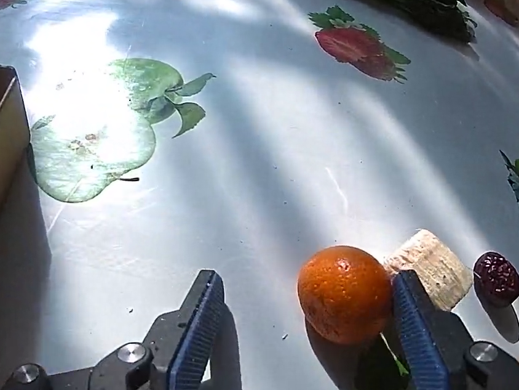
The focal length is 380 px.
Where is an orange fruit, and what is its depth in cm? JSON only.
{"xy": [342, 286], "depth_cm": 11.0}
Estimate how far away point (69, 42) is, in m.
0.17
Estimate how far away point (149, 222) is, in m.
0.13
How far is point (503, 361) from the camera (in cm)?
6.9
